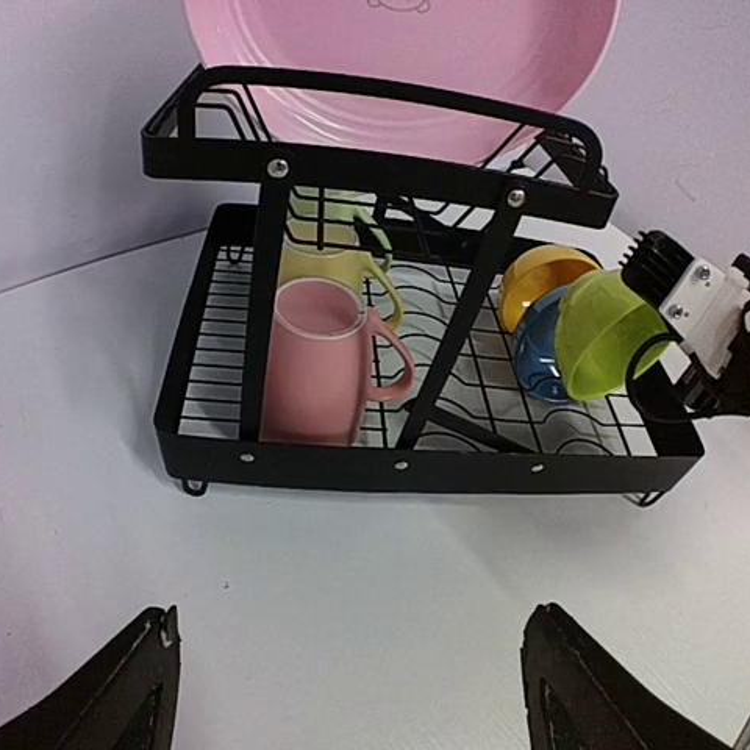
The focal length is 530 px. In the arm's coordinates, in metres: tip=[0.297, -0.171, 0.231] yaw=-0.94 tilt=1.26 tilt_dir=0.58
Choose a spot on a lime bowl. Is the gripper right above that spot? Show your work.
Lime bowl: at (610, 328)
Where the gripper would land: (288, 745)
Gap right in the picture ≈ 0.184 m
Gap up in the picture ≈ 0.220 m
Picture right, in the arm's axes = (cos(yaw), sin(yaw)) = (cos(-0.94), sin(-0.94)) = (0.590, -0.808)
Picture up, in the arm's axes = (-sin(yaw), cos(yaw)) = (0.808, 0.590)
Move = gap right × picture right + gap up × picture up = 0.184 × (0.590, -0.808) + 0.220 × (0.808, 0.590) = (0.286, -0.019) m
Target = tip + move = (0.297, -0.171) + (0.286, -0.019) = (0.583, -0.190) m
Length of the move = √(0.286² + (-0.019)²) = 0.287 m
Lined up (within 0.02 m)? 0.287 ≥ 0.02, so no
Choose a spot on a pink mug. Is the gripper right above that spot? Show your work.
Pink mug: at (321, 360)
Where the gripper would land: (288, 745)
Gap right in the picture ≈ -0.001 m
Gap up in the picture ≈ 0.187 m
Picture right, in the arm's axes = (cos(yaw), sin(yaw)) = (cos(-0.94), sin(-0.94)) = (0.590, -0.808)
Picture up, in the arm's axes = (-sin(yaw), cos(yaw)) = (0.808, 0.590)
Move = gap right × picture right + gap up × picture up = -0.001 × (0.590, -0.808) + 0.187 × (0.808, 0.590) = (0.151, 0.111) m
Target = tip + move = (0.297, -0.171) + (0.151, 0.111) = (0.448, -0.060) m
Length of the move = √(0.151² + 0.111²) = 0.187 m
Lined up (within 0.02 m)? 0.187 ≥ 0.02, so no
